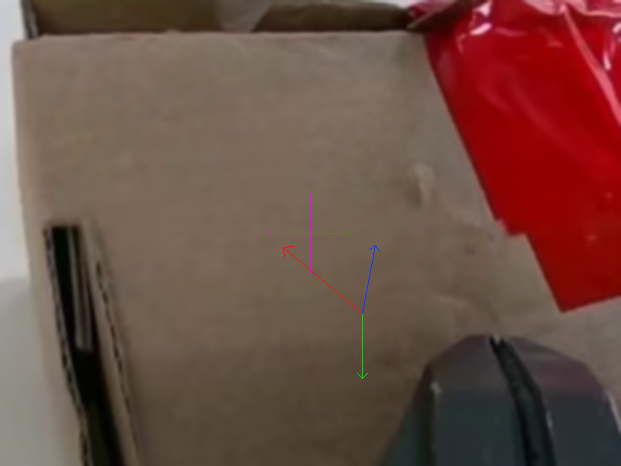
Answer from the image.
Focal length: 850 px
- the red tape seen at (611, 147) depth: 12 cm
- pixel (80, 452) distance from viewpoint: 9 cm
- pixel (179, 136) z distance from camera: 11 cm
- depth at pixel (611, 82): 13 cm
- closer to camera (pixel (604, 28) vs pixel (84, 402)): pixel (84, 402)
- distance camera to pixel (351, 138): 12 cm
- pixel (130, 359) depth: 10 cm
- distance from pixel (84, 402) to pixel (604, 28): 10 cm
